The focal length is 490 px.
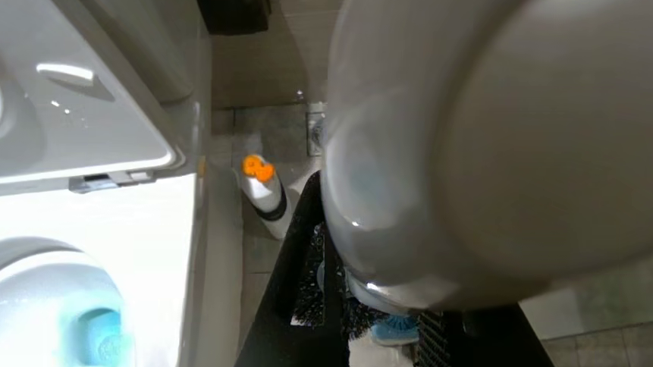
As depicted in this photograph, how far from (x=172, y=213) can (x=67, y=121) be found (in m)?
0.156

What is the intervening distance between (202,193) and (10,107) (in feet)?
0.712

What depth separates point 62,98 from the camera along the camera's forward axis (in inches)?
16.03

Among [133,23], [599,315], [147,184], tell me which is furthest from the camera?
[599,315]

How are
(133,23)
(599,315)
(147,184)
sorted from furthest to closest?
(599,315) > (147,184) > (133,23)

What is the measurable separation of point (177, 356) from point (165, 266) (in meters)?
0.097

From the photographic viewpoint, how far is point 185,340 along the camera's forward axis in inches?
19.92

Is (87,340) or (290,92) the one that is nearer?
(87,340)

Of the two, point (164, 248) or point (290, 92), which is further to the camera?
point (290, 92)

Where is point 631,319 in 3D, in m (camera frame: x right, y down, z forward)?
(0.516, 0.230, 0.805)

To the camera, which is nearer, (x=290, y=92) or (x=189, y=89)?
(x=189, y=89)

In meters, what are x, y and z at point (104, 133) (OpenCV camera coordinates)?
(-0.207, -0.047, 0.457)

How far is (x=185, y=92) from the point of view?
0.528 m

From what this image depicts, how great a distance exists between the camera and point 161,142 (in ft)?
1.592

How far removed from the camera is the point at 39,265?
58.5 centimetres

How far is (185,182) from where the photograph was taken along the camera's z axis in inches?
22.01

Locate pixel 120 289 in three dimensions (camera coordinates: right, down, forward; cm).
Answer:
(-22.6, 11.6, 53.0)

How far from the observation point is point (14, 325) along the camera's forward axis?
24.53 inches

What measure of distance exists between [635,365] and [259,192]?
0.673 m

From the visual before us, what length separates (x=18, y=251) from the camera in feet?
1.836

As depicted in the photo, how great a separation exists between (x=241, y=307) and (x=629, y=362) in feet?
2.259

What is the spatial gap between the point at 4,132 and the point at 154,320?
231mm

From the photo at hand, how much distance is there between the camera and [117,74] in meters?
0.399
